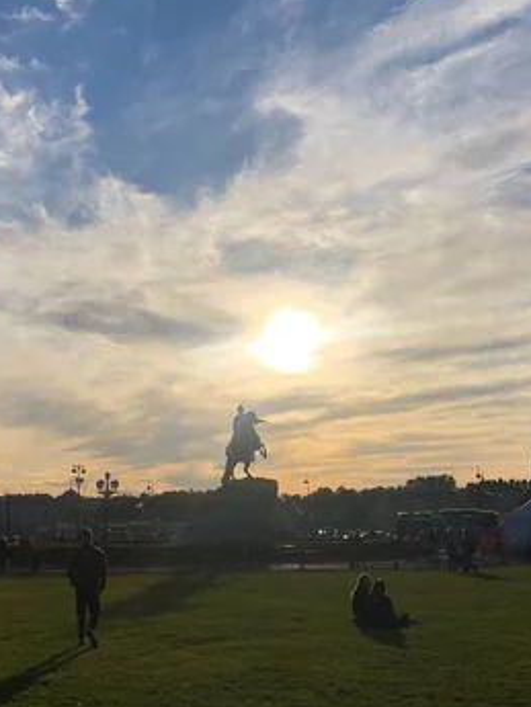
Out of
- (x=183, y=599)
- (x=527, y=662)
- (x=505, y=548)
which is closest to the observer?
(x=527, y=662)

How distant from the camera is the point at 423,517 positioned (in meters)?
80.1

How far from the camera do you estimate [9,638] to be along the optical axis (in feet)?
60.1

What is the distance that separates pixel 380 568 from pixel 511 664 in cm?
2997

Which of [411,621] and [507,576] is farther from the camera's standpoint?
[507,576]

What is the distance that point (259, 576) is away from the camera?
38296mm

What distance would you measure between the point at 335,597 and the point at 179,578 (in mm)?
10299

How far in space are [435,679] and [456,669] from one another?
95 cm

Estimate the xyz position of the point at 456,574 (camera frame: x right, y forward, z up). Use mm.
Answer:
(7105, 38721, -8310)

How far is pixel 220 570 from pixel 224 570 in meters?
0.18

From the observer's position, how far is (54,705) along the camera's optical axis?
471 inches

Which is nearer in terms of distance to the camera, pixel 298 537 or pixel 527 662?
pixel 527 662

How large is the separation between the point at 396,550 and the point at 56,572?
17915 mm

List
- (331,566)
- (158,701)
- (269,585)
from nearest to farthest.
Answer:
(158,701)
(269,585)
(331,566)

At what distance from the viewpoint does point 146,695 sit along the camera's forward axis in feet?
41.0

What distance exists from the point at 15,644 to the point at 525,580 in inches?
846

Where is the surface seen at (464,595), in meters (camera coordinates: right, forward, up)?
(5.36, 28.01, -6.56)

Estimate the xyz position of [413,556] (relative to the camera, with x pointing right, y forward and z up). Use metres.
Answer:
(7.45, 52.35, -10.33)

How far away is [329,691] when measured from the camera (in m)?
12.9

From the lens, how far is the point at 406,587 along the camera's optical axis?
1243 inches

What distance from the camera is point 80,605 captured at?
17.5m

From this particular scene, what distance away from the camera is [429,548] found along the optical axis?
172ft
